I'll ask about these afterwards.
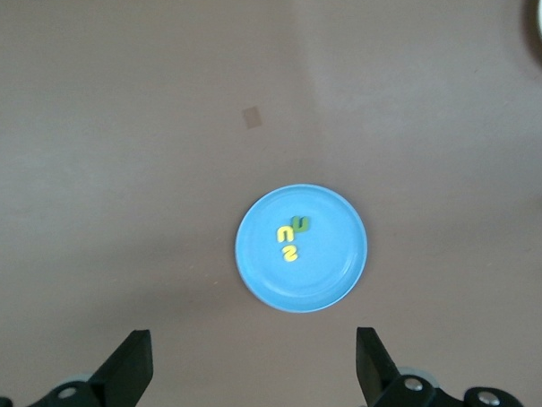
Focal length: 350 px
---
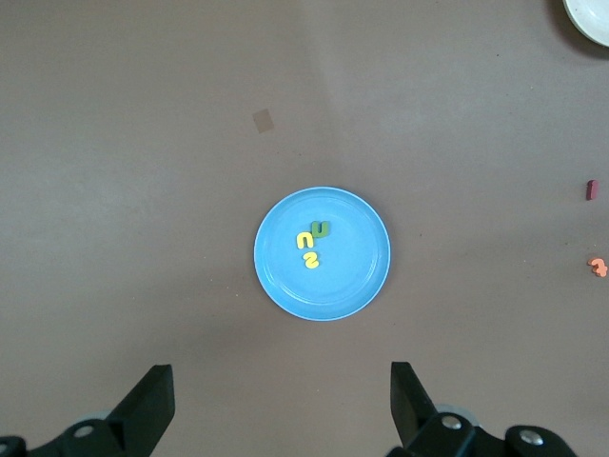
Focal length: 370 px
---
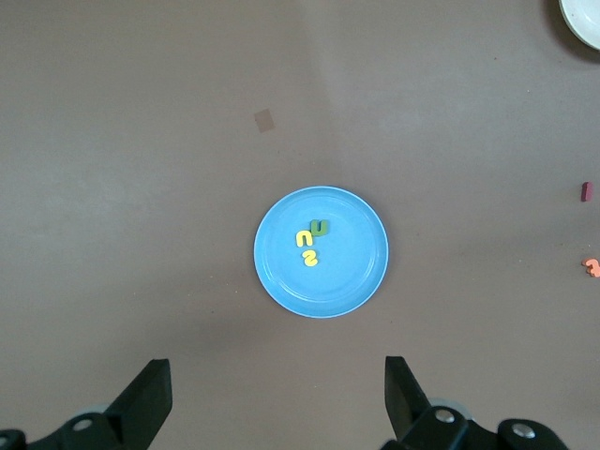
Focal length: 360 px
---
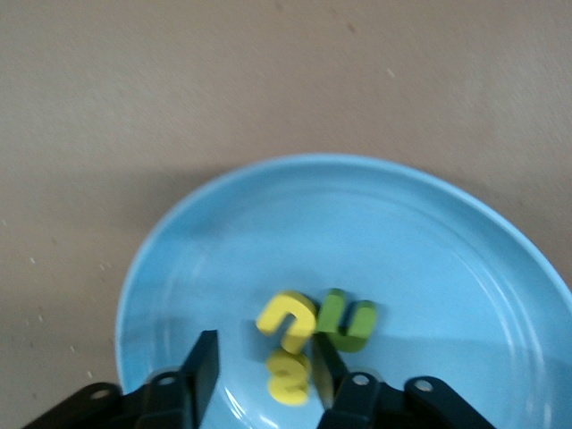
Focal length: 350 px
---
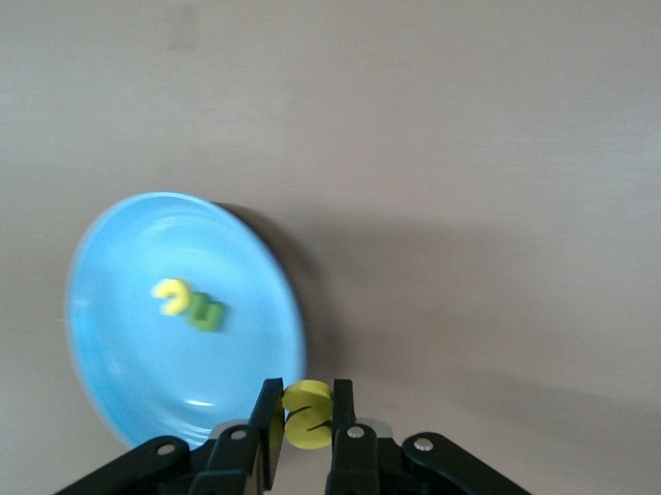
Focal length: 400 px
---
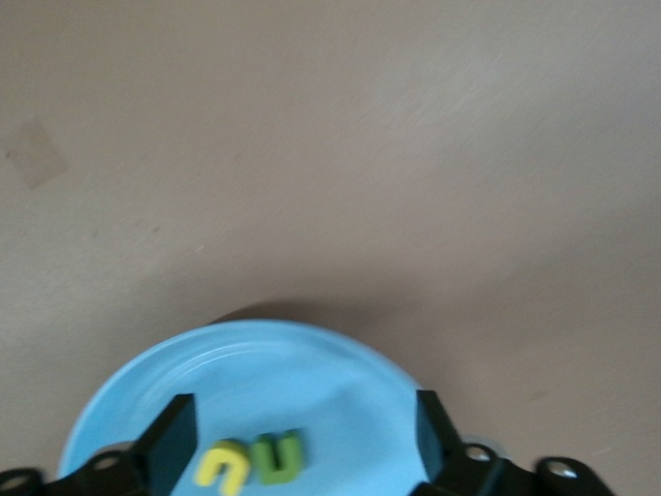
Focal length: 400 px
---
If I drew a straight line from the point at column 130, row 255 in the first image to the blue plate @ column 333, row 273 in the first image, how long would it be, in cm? 32.5 cm.
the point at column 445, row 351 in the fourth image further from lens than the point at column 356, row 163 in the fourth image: Yes.
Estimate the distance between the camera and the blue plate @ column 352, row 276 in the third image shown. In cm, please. 55.8 cm.
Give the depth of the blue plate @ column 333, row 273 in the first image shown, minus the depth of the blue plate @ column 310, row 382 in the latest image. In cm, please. 34.1 cm.
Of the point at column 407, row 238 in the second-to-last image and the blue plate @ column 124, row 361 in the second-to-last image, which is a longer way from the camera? The blue plate @ column 124, row 361 in the second-to-last image.
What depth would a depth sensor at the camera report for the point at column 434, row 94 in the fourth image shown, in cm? 13.4 cm.
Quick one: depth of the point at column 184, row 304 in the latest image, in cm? 20.8 cm.
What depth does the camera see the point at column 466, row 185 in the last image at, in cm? 19.8 cm.
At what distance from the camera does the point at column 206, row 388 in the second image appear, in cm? 59.5 cm.
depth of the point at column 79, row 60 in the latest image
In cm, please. 19.4 cm.
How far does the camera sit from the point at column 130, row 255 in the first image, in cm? 55.6 cm.
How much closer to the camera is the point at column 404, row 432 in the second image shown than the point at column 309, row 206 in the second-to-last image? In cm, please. 12.3 cm.
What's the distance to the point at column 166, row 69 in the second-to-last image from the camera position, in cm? 27.8 cm.
